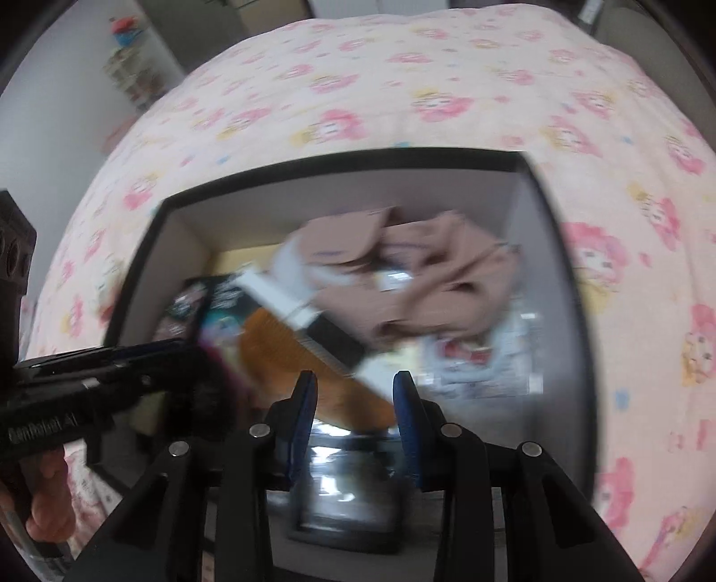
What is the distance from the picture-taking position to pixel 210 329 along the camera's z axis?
0.190 meters

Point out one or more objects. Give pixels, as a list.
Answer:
- dark clear-fronted case (345, 506)

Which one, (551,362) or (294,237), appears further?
(294,237)

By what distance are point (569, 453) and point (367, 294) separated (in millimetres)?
141

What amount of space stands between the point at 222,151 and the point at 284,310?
32.6cm

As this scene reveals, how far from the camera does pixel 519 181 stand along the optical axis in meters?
0.140

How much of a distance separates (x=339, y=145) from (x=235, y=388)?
278 mm

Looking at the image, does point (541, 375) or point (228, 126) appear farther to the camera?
point (228, 126)

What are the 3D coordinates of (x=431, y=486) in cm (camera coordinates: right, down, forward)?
(2.1, 5.1, 6.4)

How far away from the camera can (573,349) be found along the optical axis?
0.100 meters

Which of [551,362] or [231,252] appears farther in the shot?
[231,252]

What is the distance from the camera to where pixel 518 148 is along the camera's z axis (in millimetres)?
232

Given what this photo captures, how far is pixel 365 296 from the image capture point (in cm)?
15.7

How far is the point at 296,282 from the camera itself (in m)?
0.188

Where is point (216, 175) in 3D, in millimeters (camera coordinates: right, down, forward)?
(-193, -179, 319)

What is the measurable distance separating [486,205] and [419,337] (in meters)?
0.100

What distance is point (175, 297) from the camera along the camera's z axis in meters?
0.209

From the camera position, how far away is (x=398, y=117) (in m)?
0.290
